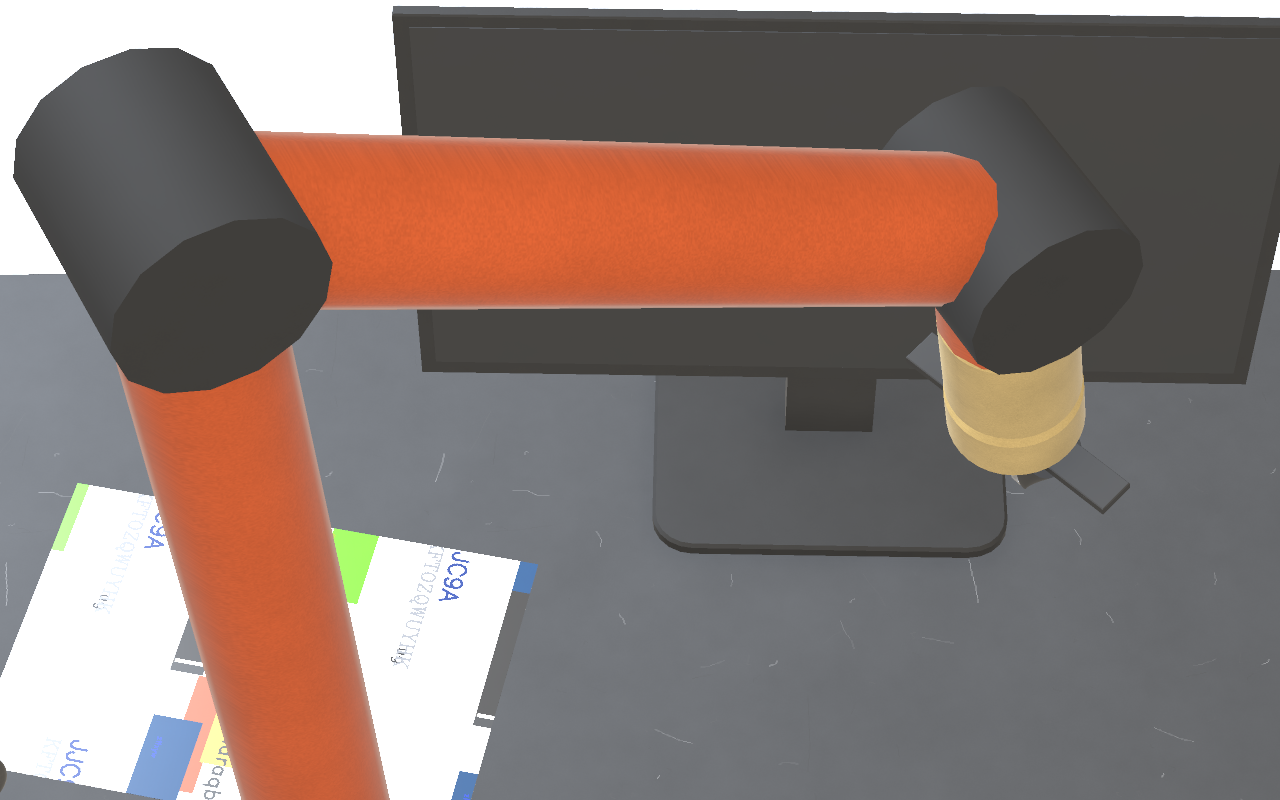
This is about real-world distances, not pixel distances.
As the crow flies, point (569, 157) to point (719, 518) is 75 cm.
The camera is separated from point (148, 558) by 209 cm.
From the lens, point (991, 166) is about 151 cm away.
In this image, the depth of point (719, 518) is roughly 210 cm.
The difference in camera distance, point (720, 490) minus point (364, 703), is 54 cm.
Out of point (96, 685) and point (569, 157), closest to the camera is point (569, 157).
